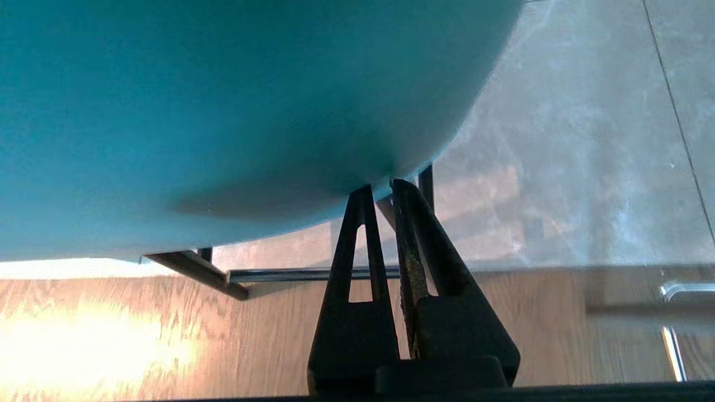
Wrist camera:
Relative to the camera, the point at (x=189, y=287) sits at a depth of 0.763 metres.
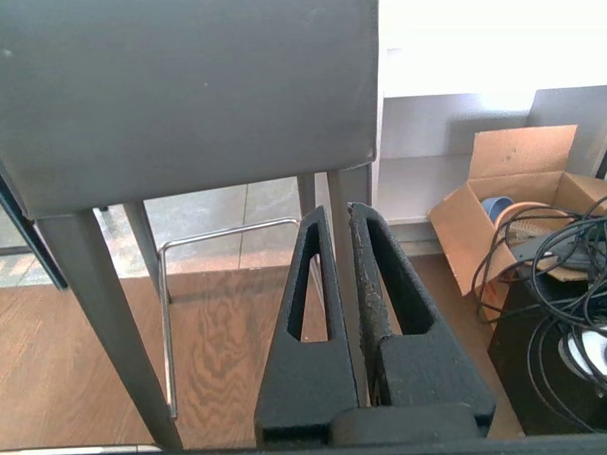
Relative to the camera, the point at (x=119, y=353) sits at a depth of 0.550 metres.
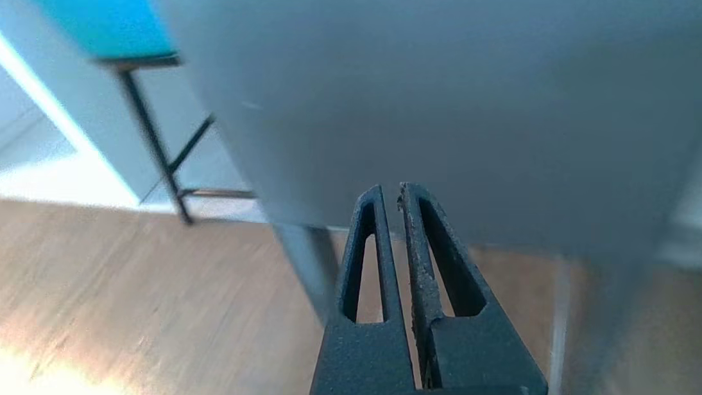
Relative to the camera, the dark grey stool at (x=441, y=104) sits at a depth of 0.267 metres.
